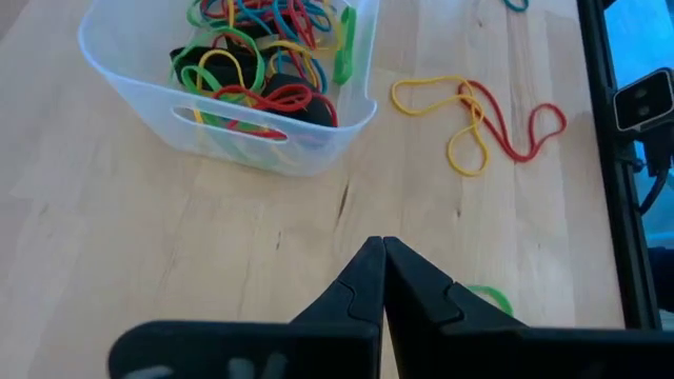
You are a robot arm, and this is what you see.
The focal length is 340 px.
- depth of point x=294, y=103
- Maybe 0.216 m.
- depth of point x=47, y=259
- Maybe 0.185 m.
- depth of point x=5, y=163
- Maybe 0.196 m.
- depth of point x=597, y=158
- Maybe 0.308 m.
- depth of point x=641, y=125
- Maybe 0.288 m.
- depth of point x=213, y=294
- Maybe 0.198 m.
